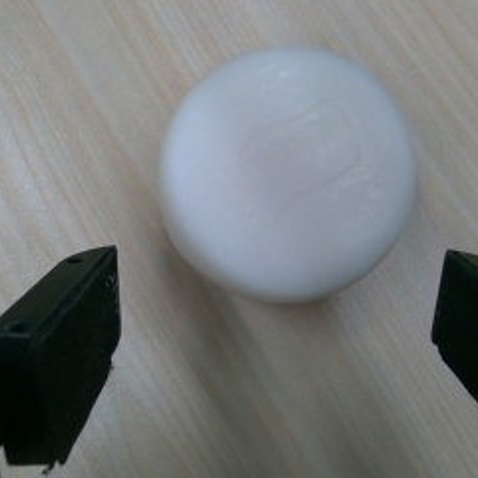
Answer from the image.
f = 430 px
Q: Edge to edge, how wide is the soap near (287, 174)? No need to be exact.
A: approximately 63 mm
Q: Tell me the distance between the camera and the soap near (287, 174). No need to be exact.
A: approximately 103 mm
